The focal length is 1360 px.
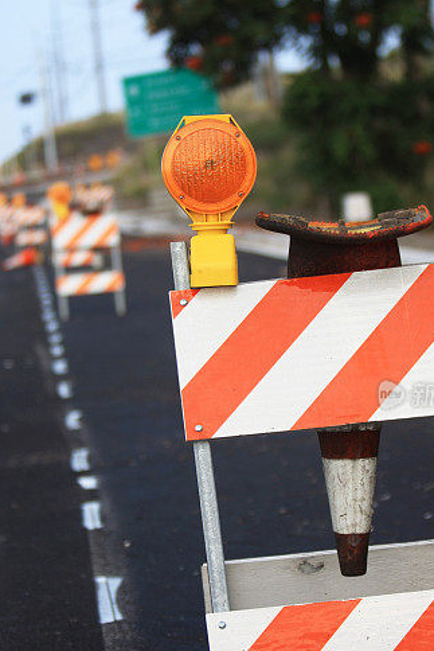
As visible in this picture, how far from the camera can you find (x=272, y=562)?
13.7ft

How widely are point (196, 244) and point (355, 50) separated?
84.2ft

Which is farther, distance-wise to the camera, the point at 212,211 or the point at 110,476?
the point at 110,476

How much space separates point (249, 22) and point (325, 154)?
3.38 metres

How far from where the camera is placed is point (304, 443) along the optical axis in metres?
9.49

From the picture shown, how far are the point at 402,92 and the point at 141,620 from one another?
24471 mm

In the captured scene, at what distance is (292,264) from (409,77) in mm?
26583

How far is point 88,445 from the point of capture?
31.8ft

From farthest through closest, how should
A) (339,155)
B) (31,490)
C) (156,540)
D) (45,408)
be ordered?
(339,155) > (45,408) > (31,490) > (156,540)

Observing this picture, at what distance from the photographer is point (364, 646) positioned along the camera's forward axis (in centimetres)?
364

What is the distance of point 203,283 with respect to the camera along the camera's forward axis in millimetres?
3689

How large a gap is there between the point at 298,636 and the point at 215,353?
2.63ft

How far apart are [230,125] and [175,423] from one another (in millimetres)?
6748

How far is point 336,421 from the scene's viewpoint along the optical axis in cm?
366

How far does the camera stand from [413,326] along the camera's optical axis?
12.1ft

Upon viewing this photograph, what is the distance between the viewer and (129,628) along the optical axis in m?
5.64

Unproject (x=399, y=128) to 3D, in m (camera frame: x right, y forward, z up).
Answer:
(3.85, 28.86, 4.14)

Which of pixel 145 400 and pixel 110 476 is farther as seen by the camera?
pixel 145 400

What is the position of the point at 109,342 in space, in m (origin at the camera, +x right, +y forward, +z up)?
(-1.21, 15.34, -0.19)

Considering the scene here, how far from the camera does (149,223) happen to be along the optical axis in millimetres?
40917

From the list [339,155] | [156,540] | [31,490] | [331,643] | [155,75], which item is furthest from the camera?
[155,75]

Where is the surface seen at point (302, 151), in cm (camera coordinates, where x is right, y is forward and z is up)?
(186, 2960, 376)

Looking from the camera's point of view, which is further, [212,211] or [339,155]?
[339,155]
